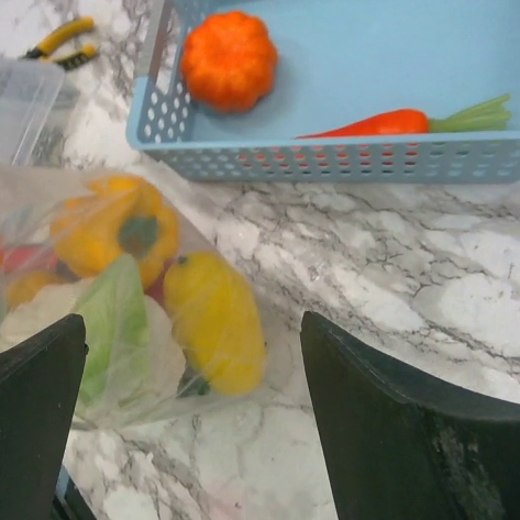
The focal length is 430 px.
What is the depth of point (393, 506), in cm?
7.5
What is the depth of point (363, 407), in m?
0.088
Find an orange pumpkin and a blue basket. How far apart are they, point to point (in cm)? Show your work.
Orange pumpkin: pixel (230, 54), depth ≈ 35.0 cm
Blue basket: pixel (358, 58), depth ≈ 36.8 cm
Difference in the image plane ≈ 11.2 cm
Depth difference = 36.8 - 35.0 = 1.8 cm
Total distance = sqrt(difference in the image plane^2 + depth difference^2) = sqrt(11.2^2 + 1.8^2) = 11.3 cm
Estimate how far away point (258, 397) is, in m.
0.337
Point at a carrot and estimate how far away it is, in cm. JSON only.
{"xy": [488, 114], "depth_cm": 29.1}
